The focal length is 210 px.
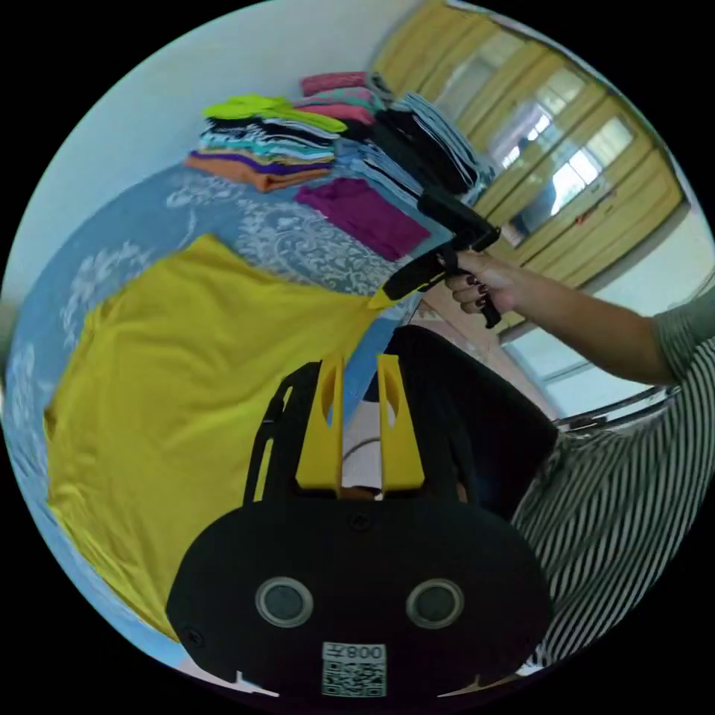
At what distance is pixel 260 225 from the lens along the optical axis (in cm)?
58.3

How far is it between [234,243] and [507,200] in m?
2.065

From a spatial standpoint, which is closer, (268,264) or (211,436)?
(211,436)

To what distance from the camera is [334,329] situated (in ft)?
1.525

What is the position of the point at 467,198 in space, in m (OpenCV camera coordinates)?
(0.841, -1.293, 1.215)

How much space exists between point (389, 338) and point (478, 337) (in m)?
2.128

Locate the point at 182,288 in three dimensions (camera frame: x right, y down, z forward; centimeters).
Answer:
(-43.8, -18.2, 38.1)

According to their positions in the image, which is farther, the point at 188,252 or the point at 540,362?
the point at 540,362

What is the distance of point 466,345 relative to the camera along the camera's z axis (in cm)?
213.5

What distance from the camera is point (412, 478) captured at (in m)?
0.063

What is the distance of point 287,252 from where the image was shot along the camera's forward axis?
57.6 cm

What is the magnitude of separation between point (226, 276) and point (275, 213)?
0.391 m

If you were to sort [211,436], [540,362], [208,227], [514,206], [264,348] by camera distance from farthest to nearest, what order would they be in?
[540,362]
[514,206]
[208,227]
[264,348]
[211,436]

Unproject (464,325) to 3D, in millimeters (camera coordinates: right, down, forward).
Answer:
(1181, -430, 2190)

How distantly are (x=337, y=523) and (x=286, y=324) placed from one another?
0.448 metres

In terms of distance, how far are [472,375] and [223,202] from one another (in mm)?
1043

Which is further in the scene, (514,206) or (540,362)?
(540,362)

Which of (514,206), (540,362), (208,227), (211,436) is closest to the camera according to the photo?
(211,436)

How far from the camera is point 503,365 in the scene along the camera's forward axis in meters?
2.323

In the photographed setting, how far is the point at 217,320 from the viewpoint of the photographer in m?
0.397

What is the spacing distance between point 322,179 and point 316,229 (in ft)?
1.513

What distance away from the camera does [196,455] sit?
0.302 metres

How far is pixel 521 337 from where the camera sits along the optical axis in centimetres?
208.8
